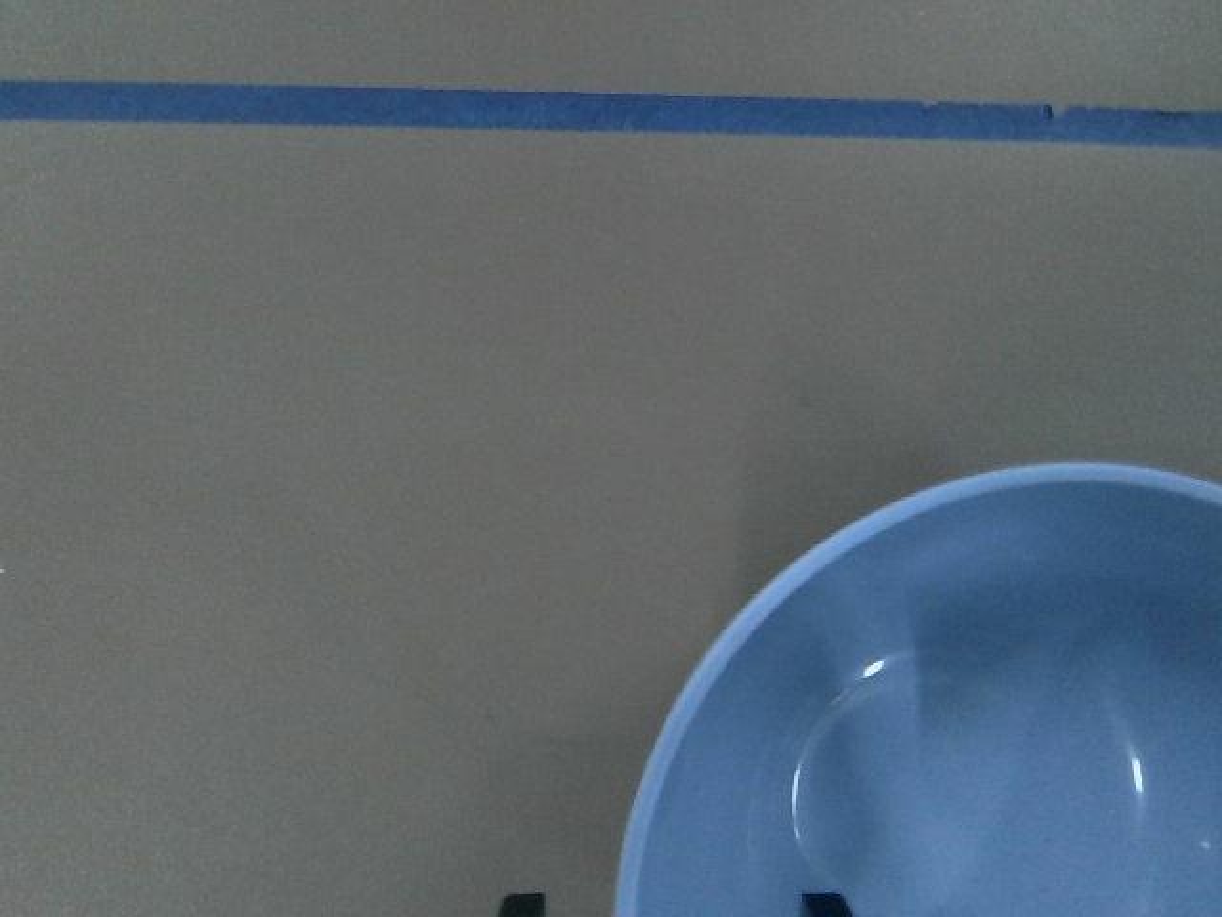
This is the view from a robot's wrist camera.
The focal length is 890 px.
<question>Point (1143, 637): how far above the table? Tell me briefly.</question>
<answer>It's 21 mm up.</answer>
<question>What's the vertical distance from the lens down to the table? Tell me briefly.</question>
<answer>It's 212 mm up.</answer>
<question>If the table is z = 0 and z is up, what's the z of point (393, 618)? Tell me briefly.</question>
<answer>It's 0 mm up.</answer>
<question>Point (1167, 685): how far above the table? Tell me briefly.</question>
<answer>It's 19 mm up.</answer>
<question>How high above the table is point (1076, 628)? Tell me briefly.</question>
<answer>It's 19 mm up.</answer>
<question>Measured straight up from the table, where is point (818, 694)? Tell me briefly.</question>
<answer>It's 16 mm up.</answer>
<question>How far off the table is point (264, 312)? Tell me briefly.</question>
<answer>It's 0 mm up.</answer>
